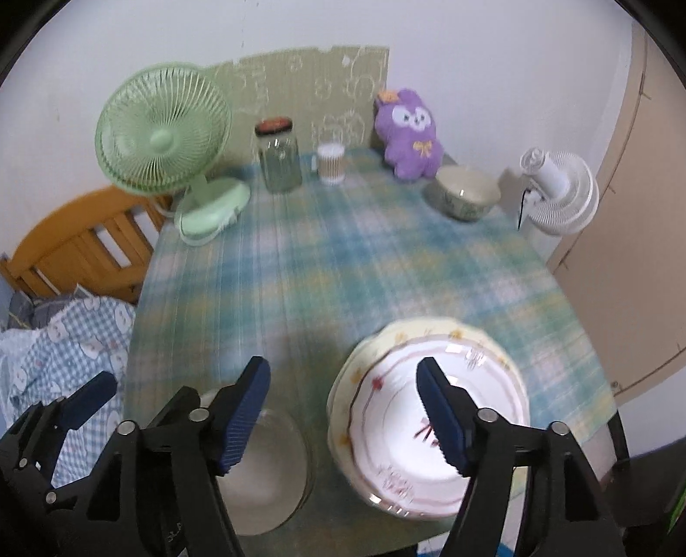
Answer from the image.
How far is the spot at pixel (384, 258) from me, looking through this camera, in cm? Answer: 39.3 centimeters
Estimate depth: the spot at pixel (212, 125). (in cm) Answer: 30.7 centimeters
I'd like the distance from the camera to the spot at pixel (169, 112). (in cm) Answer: 24.9 centimeters
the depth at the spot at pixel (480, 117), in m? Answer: 0.571 meters
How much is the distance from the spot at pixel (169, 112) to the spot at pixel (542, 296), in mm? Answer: 611 millimeters
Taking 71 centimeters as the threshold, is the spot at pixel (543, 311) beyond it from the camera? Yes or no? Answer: no
